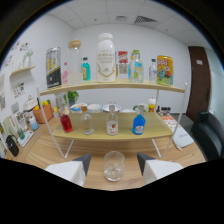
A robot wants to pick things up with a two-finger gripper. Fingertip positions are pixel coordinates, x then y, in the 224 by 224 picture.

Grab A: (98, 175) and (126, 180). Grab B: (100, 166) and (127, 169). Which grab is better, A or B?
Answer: B

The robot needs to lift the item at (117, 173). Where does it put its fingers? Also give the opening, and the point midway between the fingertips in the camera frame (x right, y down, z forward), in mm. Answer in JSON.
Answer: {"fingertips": [[101, 163], [127, 163]], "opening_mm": 82, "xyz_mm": [8, 159, 237]}

